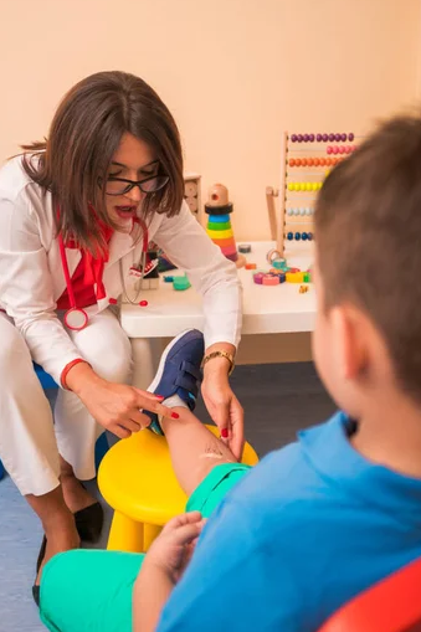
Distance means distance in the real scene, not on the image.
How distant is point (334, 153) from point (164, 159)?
77cm

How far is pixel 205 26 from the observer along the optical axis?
1.82 m

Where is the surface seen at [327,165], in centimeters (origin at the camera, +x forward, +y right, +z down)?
(185, 32, -42)

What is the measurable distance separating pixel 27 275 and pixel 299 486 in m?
0.90

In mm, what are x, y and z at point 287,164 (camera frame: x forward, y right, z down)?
(1846, 213, -420)

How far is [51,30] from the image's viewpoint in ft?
5.87

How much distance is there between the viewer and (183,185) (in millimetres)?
1308

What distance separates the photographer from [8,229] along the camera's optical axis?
1274 mm

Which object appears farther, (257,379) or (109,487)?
(257,379)

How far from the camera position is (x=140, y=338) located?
1.51 m

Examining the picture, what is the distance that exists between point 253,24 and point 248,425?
112 centimetres

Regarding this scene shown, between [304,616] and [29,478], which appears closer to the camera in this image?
[304,616]

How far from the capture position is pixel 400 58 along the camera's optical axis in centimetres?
190

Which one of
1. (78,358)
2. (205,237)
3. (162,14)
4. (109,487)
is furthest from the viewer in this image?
(162,14)

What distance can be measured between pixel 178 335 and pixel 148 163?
0.39 meters

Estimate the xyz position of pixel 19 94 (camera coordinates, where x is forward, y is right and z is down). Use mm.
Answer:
(1840, -535, -618)

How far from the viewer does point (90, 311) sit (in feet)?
4.81

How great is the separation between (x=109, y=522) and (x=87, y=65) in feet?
3.96

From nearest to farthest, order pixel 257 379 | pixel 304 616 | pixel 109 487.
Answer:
pixel 304 616, pixel 109 487, pixel 257 379

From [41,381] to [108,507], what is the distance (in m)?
0.34

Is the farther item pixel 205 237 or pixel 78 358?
pixel 205 237

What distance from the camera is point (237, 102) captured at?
6.24 ft

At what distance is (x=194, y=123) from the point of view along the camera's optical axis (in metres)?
1.91
